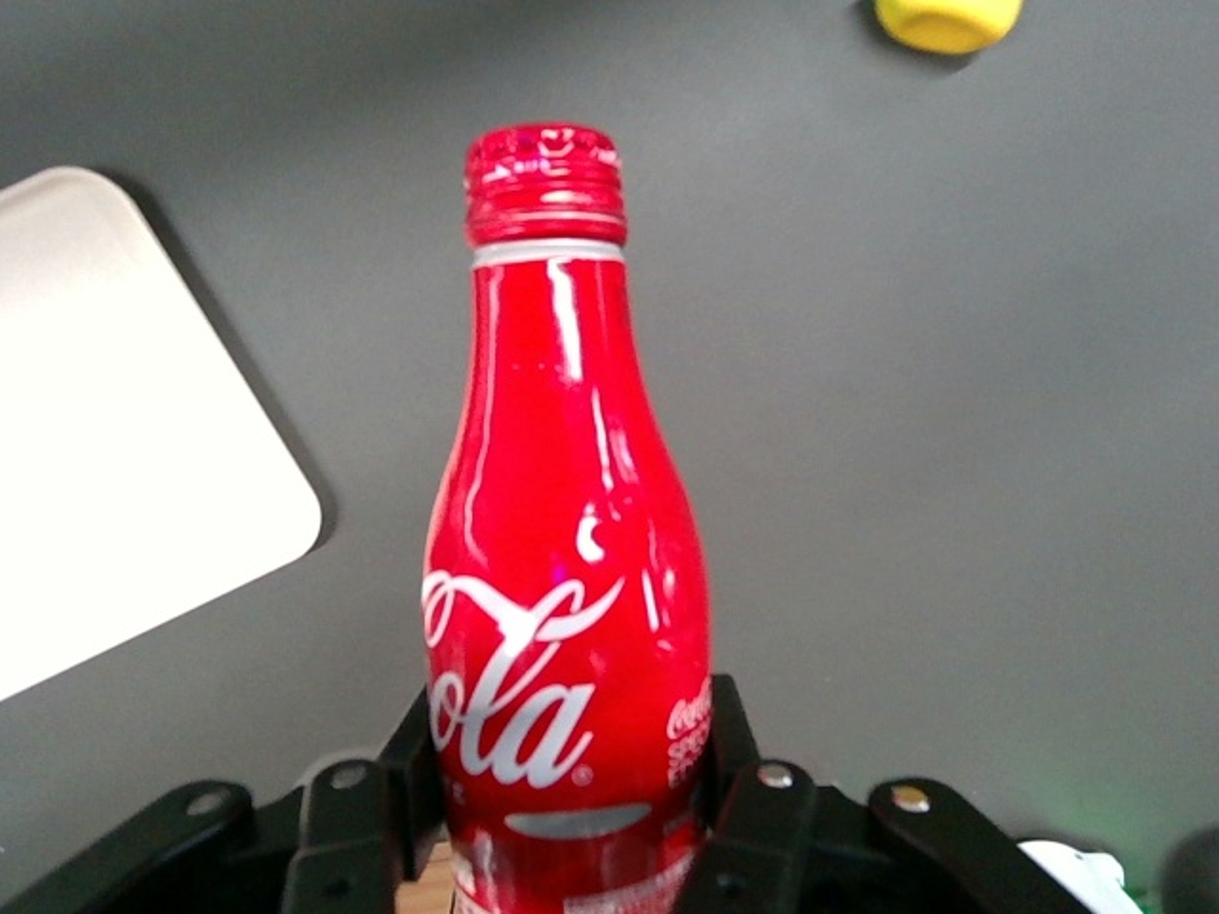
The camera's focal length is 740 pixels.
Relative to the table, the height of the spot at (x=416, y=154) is 0.0in.
